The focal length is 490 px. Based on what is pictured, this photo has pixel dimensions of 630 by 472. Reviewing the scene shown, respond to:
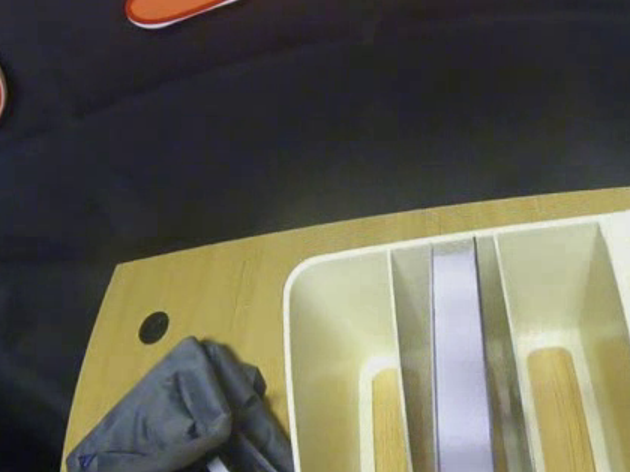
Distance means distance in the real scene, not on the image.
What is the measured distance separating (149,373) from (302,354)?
0.267m

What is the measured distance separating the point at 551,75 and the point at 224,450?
51.8cm

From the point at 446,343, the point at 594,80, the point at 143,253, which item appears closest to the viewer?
the point at 446,343

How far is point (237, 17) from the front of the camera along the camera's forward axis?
0.363 meters

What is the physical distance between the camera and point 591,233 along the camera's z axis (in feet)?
1.038

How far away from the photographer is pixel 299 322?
1.265ft

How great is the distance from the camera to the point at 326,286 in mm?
392

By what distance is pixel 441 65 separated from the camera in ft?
1.302

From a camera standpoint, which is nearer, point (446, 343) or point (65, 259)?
point (446, 343)

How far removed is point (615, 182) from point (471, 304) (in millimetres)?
406

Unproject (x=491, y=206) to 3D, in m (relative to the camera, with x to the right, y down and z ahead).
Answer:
(0.225, -0.048, 0.594)

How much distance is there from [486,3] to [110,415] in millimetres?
613

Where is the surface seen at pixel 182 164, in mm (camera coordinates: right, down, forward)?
(-157, -97, 543)

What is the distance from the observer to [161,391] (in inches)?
19.89

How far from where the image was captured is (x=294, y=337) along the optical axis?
373mm

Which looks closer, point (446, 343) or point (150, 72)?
point (446, 343)

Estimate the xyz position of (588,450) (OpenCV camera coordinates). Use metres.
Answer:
(0.234, 0.214, 0.334)

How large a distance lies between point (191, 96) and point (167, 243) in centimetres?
30.4

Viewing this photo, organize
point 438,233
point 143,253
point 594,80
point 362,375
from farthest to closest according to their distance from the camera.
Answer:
point 143,253 → point 438,233 → point 362,375 → point 594,80

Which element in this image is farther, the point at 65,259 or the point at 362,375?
the point at 65,259

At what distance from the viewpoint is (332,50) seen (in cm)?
39.3

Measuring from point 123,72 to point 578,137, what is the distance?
47.1 cm

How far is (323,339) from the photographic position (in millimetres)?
417
